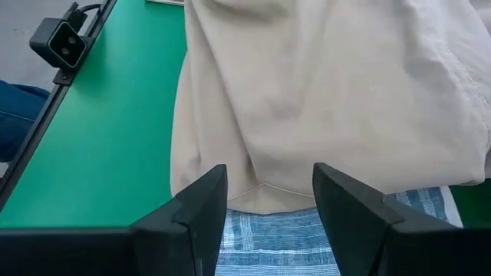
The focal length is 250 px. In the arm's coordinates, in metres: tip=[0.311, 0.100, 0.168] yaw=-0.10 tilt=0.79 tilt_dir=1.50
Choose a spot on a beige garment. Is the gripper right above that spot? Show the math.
Beige garment: at (340, 83)
Where the gripper would land: (260, 213)
Gap right in the picture ≈ 0.063 m
Gap up in the picture ≈ 0.093 m
Picture right, in the arm's axes = (cos(yaw), sin(yaw)) = (cos(-0.10), sin(-0.10)) = (0.995, -0.100)
Picture up, in the arm's axes = (-sin(yaw), cos(yaw)) = (0.100, 0.995)
Move = gap right * picture right + gap up * picture up = 0.063 * (0.995, -0.100) + 0.093 * (0.100, 0.995) = (0.072, 0.086) m
Goal = tip + move = (0.311, 0.100) + (0.072, 0.086) = (0.383, 0.186) m
Length of the move = sqrt(0.072^2 + 0.086^2) = 0.112 m
Lined up (within 0.02 m)? 0.112 >= 0.02, so no
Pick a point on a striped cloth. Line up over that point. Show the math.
Striped cloth: at (275, 244)
Where the gripper would land: (260, 213)
Gap right in the picture ≈ 0.011 m
Gap up in the picture ≈ -0.023 m
Picture right, in the arm's axes = (cos(yaw), sin(yaw)) = (cos(-0.10), sin(-0.10)) = (0.995, -0.100)
Picture up, in the arm's axes = (-sin(yaw), cos(yaw)) = (0.100, 0.995)
Move = gap right * picture right + gap up * picture up = 0.011 * (0.995, -0.100) + (-0.023) * (0.100, 0.995) = (0.009, -0.024) m
Goal = tip + move = (0.311, 0.100) + (0.009, -0.024) = (0.320, 0.076) m
Length of the move = sqrt(0.009^2 + (-0.024)^2) = 0.026 m
Already lined up (within 0.02 m)? 0.026 >= 0.02, so no
